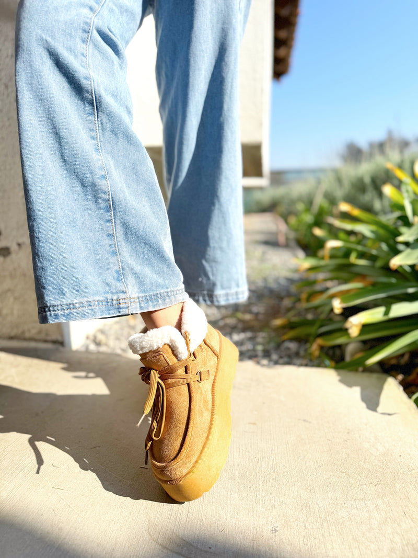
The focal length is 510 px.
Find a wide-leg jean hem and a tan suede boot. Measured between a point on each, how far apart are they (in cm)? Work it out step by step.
Wide-leg jean hem: at (109, 306), depth ≈ 68.9 cm
Tan suede boot: at (186, 401), depth ≈ 71.7 cm
Gap in the image plane ≈ 17.1 cm
Depth gap = 71.7 - 68.9 = 2.8 cm
Total distance = √(gap in the image plane² + depth gap²) = √(17.1² + 2.8²) = 17.3 cm
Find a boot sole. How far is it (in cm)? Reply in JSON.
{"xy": [216, 434], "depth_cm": 72.3}
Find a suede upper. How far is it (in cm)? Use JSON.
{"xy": [184, 409], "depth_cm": 71.3}
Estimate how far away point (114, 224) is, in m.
0.691
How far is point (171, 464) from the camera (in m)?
0.684
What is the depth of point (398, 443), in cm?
82.0
